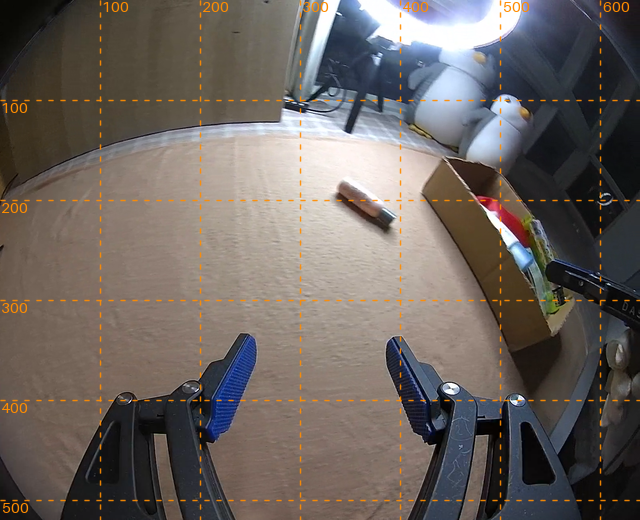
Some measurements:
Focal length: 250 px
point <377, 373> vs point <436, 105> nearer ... point <377, 373>
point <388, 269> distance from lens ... 23 cm
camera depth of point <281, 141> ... 30 cm
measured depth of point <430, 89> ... 38 cm
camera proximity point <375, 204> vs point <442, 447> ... point <442, 447>
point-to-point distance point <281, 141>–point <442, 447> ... 35 cm
